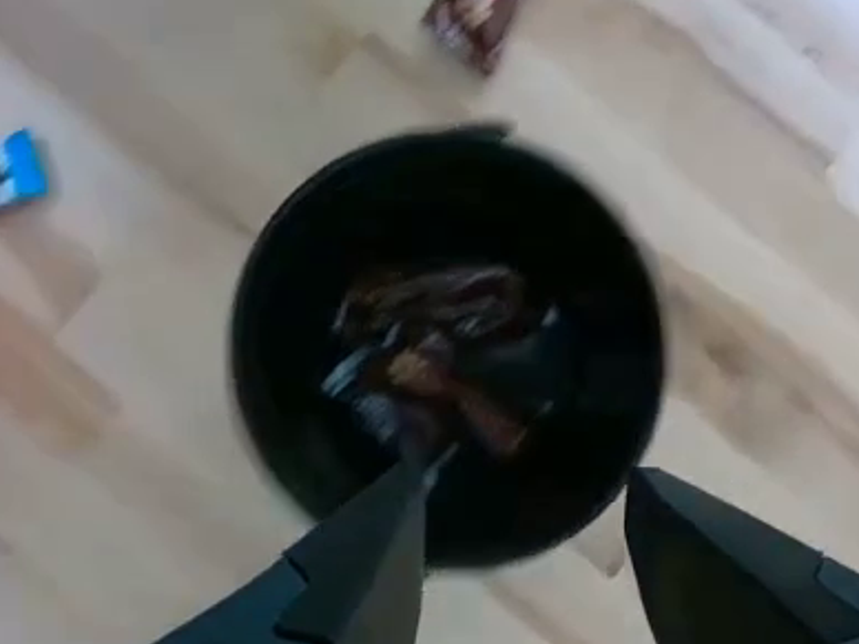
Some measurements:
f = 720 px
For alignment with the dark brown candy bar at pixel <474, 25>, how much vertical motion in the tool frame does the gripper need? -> 9.5 cm up.
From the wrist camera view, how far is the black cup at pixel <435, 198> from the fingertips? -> 19.5 cm.
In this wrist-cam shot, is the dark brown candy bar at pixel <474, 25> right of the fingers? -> No.
